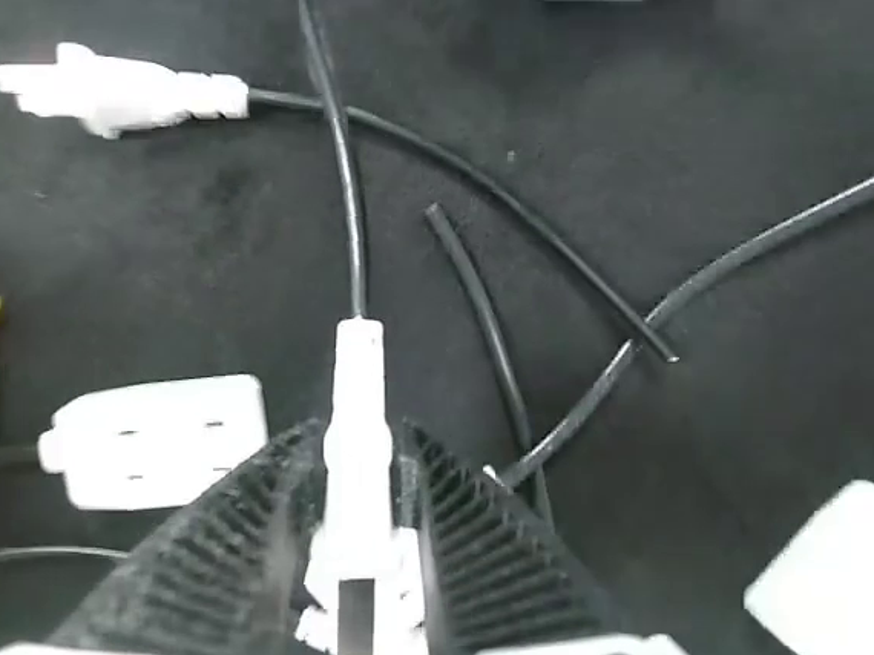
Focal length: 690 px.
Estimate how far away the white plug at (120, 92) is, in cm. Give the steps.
Actual size: about 1.9 cm
Endpoints: (112, 137), (127, 60)
Size in the image = sqrt((127 - 112)^2 + (137 - 60)^2) = 78 px
Depth = focal length * actual size / size in the image = 690 * 1.9 / 78 = 16.8 cm
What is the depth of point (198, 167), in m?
0.18
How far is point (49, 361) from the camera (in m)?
0.19
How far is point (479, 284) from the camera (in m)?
0.18
